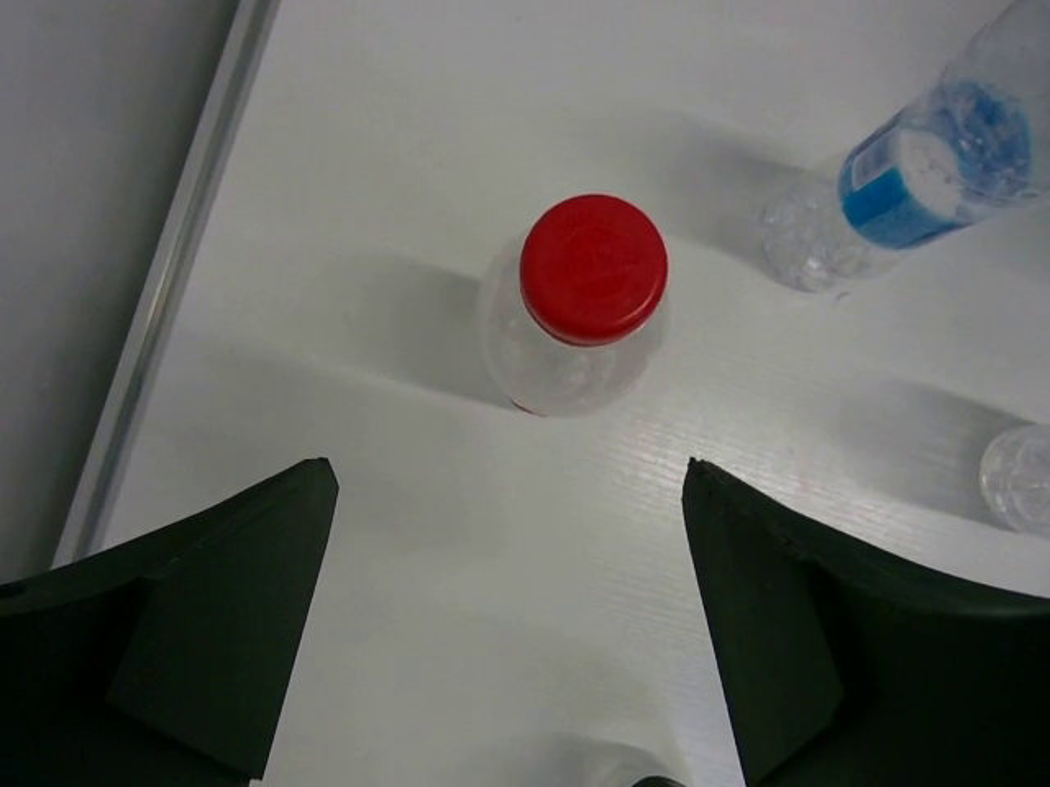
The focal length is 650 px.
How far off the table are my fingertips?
The tips are 20.6 cm up.

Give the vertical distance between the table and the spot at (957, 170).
Its height is 14.2 cm.

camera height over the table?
The camera is at 35.6 cm.

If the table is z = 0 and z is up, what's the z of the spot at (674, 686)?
Its height is 0.0 cm.

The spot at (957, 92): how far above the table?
Its height is 15.4 cm.

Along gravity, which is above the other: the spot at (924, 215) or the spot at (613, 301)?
The spot at (613, 301) is higher.

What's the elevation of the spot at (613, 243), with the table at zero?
Its height is 22.7 cm.

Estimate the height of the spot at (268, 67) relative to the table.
It's 0.0 cm up.

